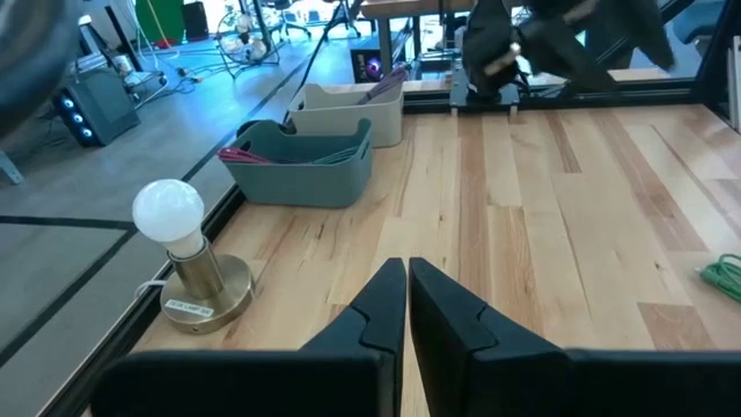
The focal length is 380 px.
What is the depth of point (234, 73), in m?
4.107
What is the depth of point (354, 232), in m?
0.494
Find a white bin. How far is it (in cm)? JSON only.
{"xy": [330, 114], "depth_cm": 60.9}
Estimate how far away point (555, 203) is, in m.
0.486
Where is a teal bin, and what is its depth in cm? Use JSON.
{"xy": [299, 181], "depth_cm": 50.9}
